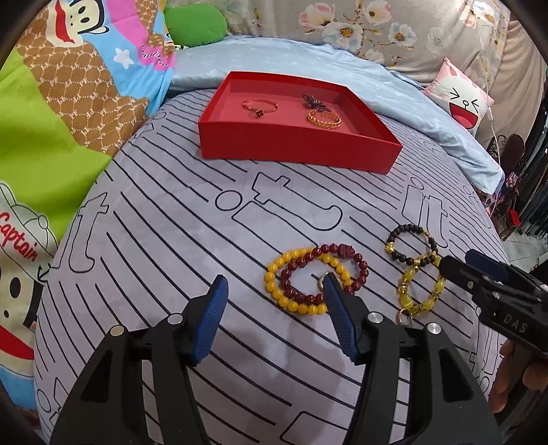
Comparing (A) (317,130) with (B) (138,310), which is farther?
(A) (317,130)

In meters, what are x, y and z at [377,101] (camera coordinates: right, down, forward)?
(0.234, -0.273, 0.377)

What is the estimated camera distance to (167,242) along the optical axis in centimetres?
16.0

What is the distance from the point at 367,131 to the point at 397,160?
2.61 inches

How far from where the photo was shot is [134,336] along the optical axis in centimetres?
6.4

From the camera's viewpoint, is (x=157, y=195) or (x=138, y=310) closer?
(x=138, y=310)

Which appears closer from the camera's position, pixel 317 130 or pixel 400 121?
pixel 317 130

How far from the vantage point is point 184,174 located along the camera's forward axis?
20.7 centimetres

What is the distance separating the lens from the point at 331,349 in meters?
0.13

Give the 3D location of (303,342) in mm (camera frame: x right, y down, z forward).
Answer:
(21, 84, 129)

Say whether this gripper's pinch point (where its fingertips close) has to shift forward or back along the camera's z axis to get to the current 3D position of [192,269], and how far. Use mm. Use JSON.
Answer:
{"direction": "forward", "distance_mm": 19}

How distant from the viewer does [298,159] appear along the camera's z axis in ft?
0.76

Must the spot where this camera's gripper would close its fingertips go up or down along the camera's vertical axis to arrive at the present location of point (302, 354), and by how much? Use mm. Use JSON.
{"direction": "down", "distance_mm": 55}

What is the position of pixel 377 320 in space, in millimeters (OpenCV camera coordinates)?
(41, 39, 69)

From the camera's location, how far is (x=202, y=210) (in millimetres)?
183

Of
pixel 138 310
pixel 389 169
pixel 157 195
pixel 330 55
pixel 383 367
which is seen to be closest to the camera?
pixel 383 367

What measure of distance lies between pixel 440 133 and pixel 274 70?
1.529 feet

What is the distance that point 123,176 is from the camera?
0.640ft

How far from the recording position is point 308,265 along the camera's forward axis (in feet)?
0.54

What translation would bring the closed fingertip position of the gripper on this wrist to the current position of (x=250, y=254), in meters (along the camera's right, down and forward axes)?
(-0.018, -0.009, 0.033)

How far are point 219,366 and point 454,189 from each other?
424mm

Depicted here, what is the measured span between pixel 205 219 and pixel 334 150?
157 millimetres

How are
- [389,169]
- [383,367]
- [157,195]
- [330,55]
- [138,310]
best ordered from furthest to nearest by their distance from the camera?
[330,55] → [389,169] → [157,195] → [138,310] → [383,367]

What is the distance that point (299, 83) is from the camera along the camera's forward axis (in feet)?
1.15

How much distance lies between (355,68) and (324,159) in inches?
29.31

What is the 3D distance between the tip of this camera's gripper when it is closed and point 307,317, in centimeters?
4.3

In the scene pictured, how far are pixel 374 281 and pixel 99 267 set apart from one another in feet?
0.79
